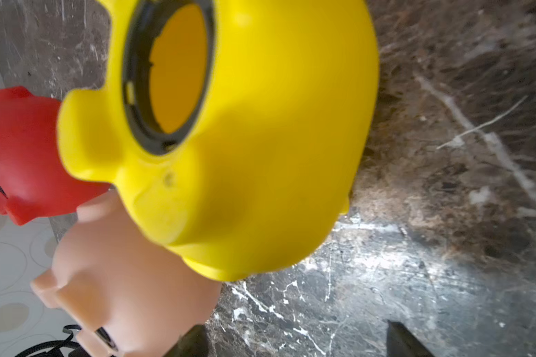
Query: What is the current distance between the fingertips and the pale pink piggy bank at <127, 288>?
Result: 11 centimetres
Query: For the red piggy bank at <24, 172>, what's the left/right correction for the gripper?
Result: left: 24 centimetres
